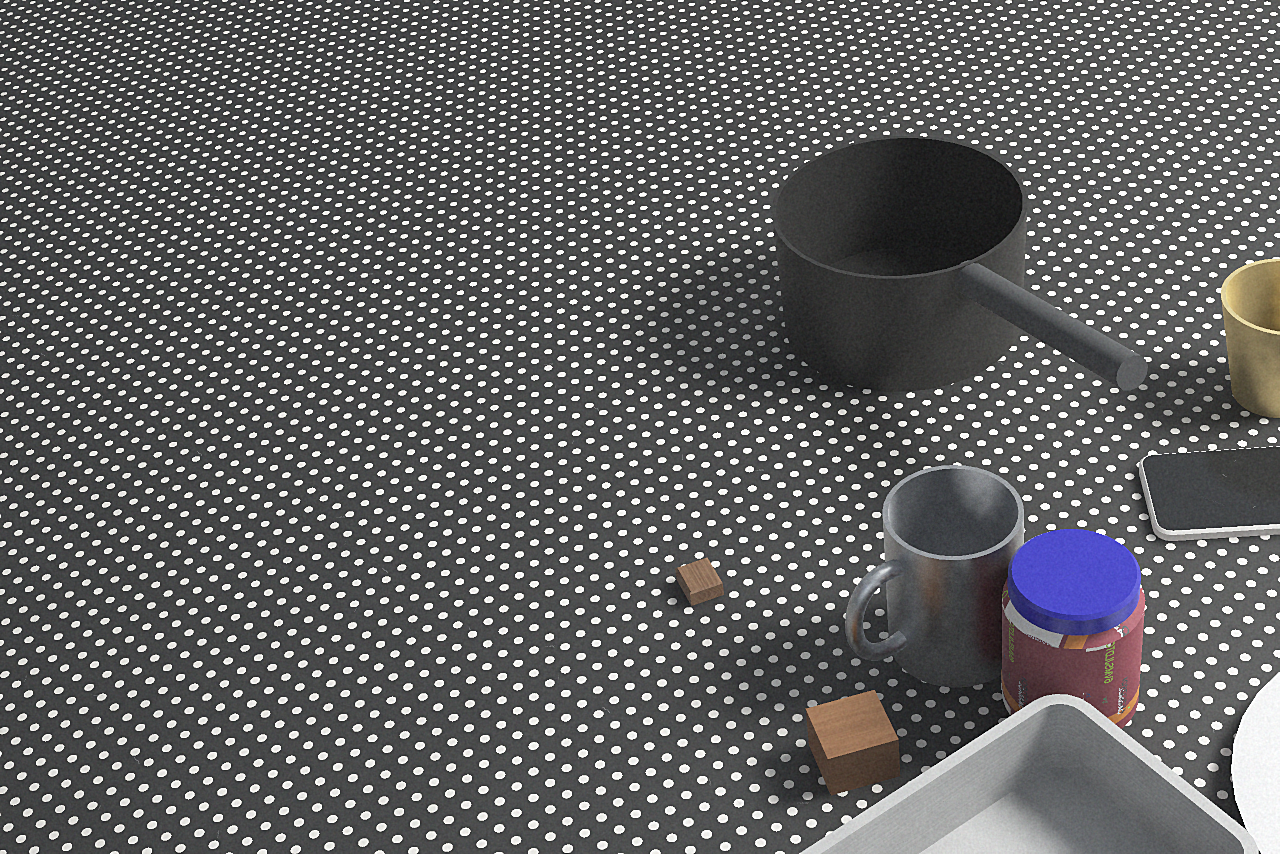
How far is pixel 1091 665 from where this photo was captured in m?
1.025

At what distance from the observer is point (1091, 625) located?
3.314 feet

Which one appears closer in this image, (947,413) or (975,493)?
(975,493)

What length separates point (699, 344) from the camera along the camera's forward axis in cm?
138.2

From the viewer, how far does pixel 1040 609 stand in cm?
101.5

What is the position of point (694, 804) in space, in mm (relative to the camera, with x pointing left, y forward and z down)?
(-30, 1070, 205)

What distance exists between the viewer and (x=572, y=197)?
5.069 feet

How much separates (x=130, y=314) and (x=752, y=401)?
494 mm

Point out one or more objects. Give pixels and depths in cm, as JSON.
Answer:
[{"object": "block", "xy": [853, 742], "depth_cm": 105.1}, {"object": "pot", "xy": [913, 232], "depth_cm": 142.7}]

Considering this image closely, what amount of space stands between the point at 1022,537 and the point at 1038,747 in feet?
0.373

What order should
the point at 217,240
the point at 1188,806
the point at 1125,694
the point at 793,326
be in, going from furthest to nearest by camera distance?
the point at 217,240 > the point at 793,326 > the point at 1125,694 > the point at 1188,806

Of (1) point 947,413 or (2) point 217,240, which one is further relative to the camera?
(2) point 217,240

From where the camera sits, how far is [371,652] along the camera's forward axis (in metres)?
1.187

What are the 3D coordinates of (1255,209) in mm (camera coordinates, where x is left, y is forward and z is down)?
(-446, 1429, -158)

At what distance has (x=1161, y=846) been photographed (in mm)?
1010

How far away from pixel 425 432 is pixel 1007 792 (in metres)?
0.490

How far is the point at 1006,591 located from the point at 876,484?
8.27 inches

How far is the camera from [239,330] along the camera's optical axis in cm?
145.9
